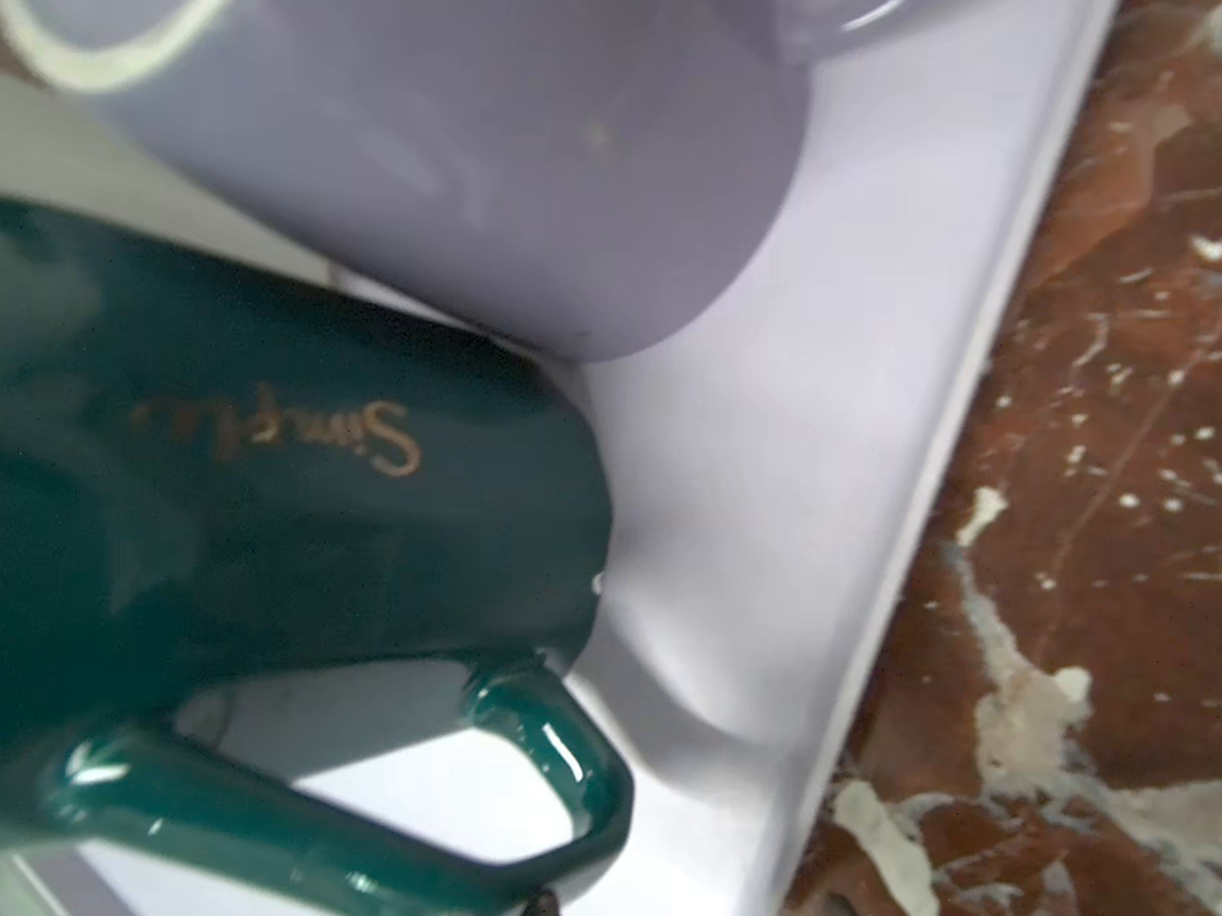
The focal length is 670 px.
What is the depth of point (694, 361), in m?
0.135
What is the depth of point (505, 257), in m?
0.099
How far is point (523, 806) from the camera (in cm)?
15.3
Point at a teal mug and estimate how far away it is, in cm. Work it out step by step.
Position in the image: (121, 475)
Edge pixels: (143, 850), (216, 260)
Span in pixels = √((216 − 143)² + (850 − 260)²) = 594 px
Real span ≈ 6.7 cm
Depth = focal length × real span / span in pixels = 670 × 6.7 / 594 = 7.6 cm
